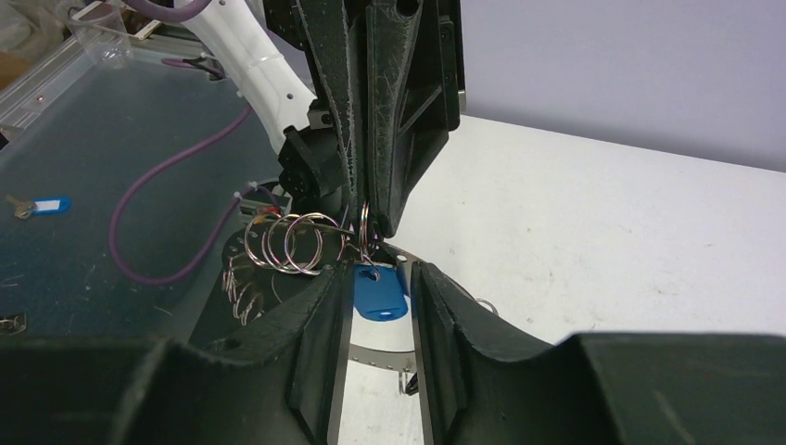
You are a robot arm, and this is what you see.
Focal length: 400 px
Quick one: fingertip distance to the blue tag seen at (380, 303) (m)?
0.014

